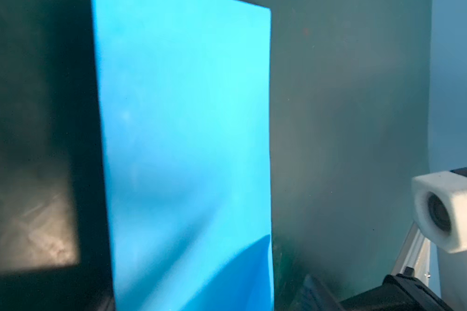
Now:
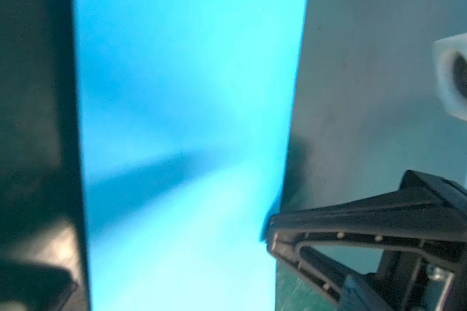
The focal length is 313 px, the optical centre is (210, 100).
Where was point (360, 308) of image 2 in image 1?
on the gripper
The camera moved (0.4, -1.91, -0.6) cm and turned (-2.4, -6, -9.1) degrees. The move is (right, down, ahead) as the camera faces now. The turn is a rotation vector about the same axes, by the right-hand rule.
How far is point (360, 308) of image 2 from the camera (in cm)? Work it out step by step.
Match in image 1: it moves with the camera, so can't triangulate
Depth ≈ 8.1 cm
